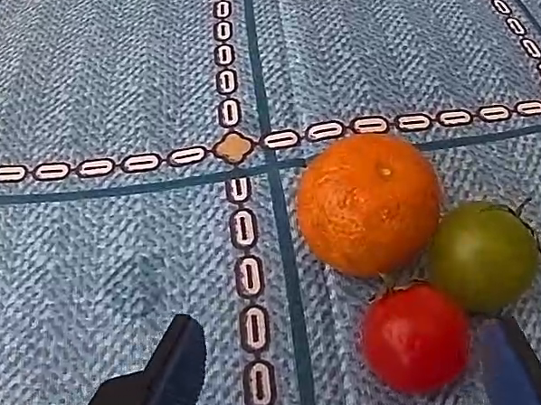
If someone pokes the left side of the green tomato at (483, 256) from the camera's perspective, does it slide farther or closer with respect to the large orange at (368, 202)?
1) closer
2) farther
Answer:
2)
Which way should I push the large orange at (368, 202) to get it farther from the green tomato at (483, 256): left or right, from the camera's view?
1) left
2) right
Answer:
1)
